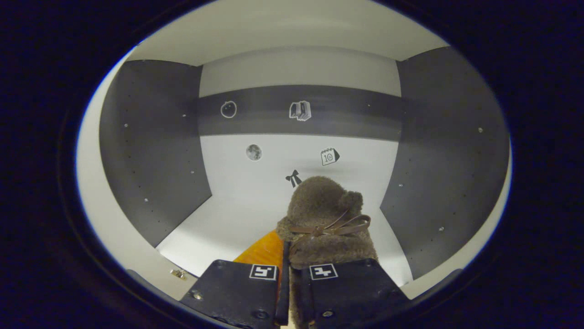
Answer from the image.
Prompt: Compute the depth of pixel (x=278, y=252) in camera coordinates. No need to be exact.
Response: Somewhere near 4 inches.

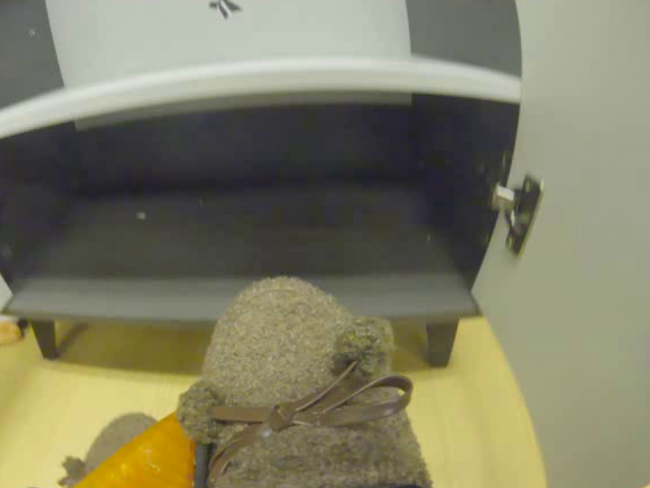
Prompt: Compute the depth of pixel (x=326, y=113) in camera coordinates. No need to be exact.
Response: Somewhere near 19 inches.

